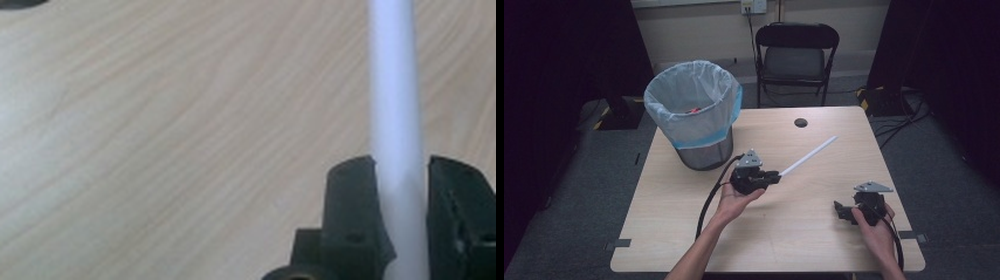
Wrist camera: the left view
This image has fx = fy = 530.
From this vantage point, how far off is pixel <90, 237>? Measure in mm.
It's 225 millimetres away.
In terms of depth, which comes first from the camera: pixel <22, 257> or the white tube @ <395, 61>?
That's the white tube @ <395, 61>.
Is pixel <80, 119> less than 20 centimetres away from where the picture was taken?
no
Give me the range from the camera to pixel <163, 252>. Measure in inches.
Pixel <163, 252> sits about 8.6 inches away.
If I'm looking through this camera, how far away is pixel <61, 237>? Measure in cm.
Depth: 22.5 centimetres.
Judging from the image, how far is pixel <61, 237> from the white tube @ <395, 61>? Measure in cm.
~16.5 centimetres
